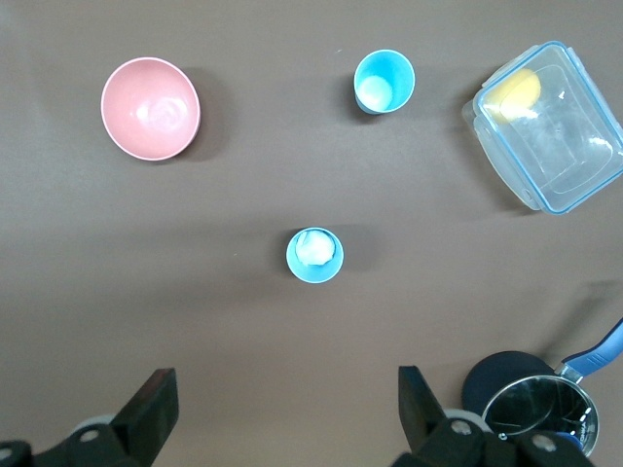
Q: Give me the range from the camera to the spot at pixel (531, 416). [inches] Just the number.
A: 23.7
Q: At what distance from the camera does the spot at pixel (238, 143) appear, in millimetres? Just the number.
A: 561
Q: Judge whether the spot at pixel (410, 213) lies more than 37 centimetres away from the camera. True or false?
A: true
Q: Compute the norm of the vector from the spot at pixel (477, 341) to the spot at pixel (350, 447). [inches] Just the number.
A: 11.0
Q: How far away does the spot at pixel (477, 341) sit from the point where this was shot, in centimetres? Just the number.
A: 60.7
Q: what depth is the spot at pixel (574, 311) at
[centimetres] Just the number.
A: 59.7
